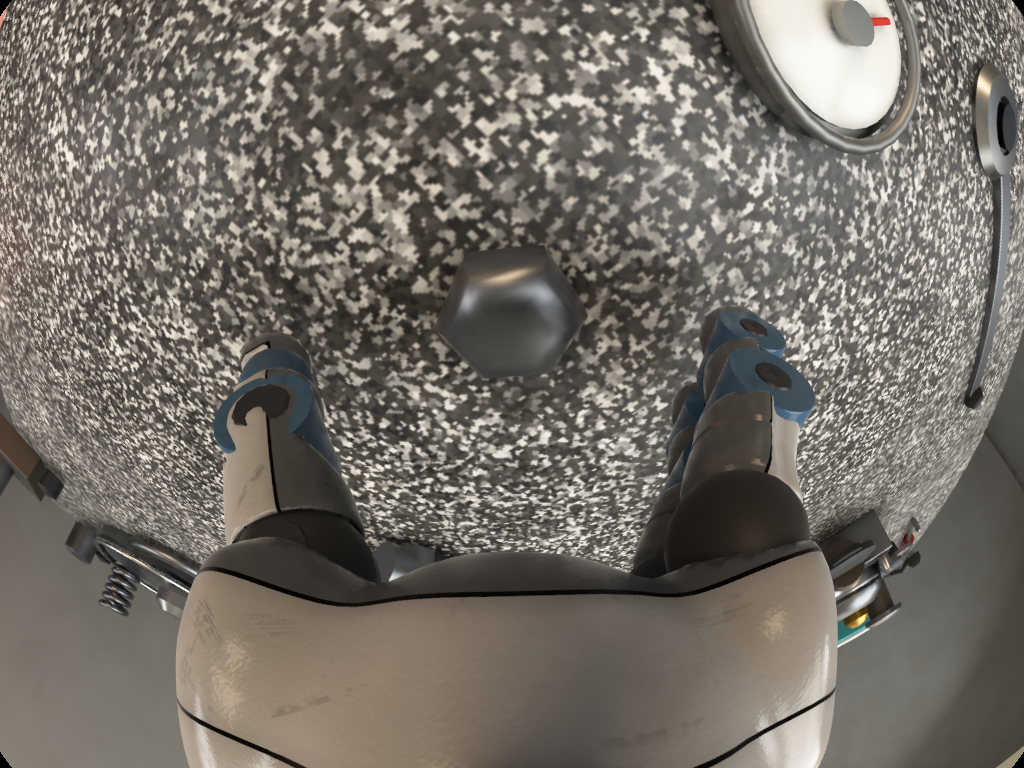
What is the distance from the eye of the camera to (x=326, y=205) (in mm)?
101

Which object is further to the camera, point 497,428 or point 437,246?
point 497,428

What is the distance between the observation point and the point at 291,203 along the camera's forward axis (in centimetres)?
9.9

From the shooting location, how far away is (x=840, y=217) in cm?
10.0

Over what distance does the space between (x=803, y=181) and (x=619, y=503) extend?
18.8 cm

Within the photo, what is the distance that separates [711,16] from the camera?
2.47 inches

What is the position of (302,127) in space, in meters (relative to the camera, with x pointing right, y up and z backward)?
(-0.063, 0.077, -0.084)

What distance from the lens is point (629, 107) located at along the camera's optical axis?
8.6cm

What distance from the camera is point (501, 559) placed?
0.042m

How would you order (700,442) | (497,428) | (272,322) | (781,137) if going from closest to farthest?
1. (700,442)
2. (781,137)
3. (272,322)
4. (497,428)

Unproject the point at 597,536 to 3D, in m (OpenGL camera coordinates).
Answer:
(0.057, -0.101, -0.235)

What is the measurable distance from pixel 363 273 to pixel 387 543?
0.180 meters

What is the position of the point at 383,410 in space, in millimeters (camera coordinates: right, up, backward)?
(-55, -11, -157)

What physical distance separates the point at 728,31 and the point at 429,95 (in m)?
0.090

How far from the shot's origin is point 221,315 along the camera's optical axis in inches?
4.81

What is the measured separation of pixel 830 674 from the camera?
25 mm

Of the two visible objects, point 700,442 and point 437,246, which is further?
point 437,246

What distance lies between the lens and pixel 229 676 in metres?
0.024

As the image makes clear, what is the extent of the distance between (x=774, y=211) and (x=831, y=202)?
0.031 meters

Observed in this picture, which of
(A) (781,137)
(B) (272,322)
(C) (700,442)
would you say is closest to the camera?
(C) (700,442)

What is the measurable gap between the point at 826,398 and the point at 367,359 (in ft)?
0.770

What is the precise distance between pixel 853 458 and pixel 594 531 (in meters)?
0.216

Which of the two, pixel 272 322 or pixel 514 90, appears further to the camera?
pixel 272 322
